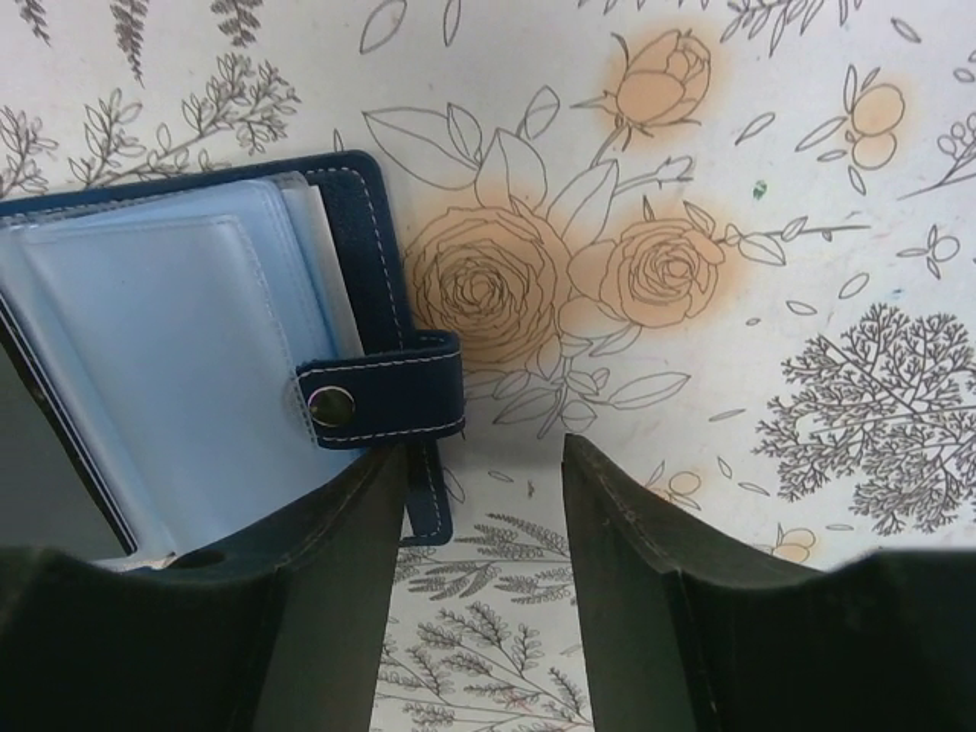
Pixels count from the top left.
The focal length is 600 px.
To hold on to the wallet for as long as possible while panning, which way should the camera go, right or left? -> Left
Which direction of camera yaw, right or left, would bring the wallet closer to the middle of the image? -> Left
